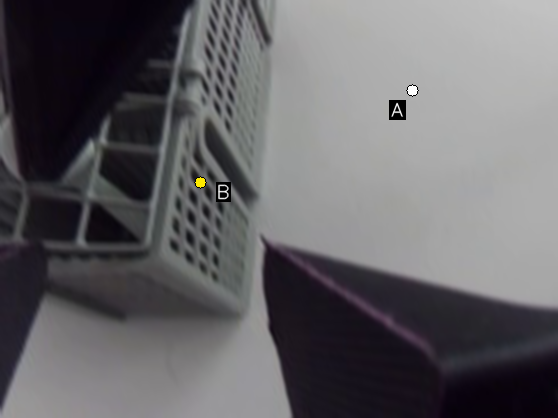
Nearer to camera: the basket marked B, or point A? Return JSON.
{"estimate": "basket marked B"}
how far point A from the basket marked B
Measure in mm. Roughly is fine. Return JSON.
{"estimate_mm": 144}
